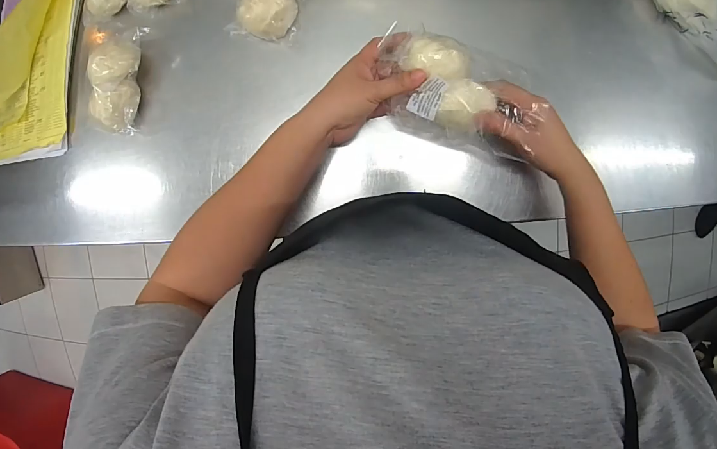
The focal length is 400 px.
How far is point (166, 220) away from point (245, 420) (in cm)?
35.5

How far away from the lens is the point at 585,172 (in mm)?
329

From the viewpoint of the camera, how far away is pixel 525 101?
1.084ft

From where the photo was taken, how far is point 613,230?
12.52 inches

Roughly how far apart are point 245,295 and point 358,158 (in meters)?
0.741

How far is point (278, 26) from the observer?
38.4 centimetres

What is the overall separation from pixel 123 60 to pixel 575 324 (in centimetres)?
48.5

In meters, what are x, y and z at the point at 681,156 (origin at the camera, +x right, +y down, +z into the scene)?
(0.450, -0.088, 0.405)

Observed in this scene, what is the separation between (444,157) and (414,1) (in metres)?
0.569

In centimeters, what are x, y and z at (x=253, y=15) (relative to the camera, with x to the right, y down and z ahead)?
(-11.4, -22.2, 36.9)

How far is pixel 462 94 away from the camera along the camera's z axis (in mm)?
332

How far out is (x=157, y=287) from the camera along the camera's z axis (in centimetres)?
29.1

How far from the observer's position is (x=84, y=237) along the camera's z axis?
1.458ft

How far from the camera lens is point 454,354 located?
6.66 inches

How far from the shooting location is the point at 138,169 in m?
0.429

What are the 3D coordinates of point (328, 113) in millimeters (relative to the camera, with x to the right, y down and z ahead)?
(-27, -99, 342)
